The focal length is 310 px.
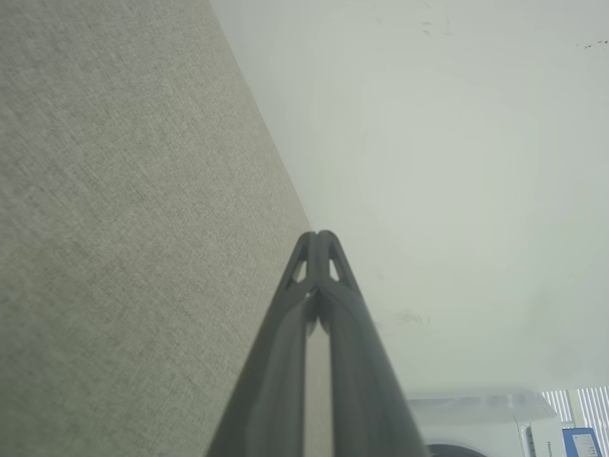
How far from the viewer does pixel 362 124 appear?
0.57m

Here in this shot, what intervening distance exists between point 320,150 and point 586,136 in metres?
0.52

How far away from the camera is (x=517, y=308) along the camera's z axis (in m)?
0.84

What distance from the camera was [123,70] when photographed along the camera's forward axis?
192 mm

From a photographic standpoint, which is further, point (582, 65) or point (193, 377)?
point (582, 65)

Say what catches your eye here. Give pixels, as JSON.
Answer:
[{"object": "white appliance", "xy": [482, 421]}]

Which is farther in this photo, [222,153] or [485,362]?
[485,362]

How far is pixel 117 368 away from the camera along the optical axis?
0.529 ft

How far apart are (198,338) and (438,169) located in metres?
0.56

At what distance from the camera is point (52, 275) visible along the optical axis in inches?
5.52

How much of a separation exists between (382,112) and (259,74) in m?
0.23

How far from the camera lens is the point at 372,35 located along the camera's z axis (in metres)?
0.48

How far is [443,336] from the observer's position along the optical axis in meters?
0.94

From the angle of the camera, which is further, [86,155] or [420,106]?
[420,106]

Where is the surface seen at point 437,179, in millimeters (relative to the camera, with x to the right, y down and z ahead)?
(279, -103, 628)

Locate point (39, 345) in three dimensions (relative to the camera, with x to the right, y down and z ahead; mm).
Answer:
(-109, 48, 133)

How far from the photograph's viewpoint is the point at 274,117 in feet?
1.92

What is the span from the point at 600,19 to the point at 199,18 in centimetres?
59.9
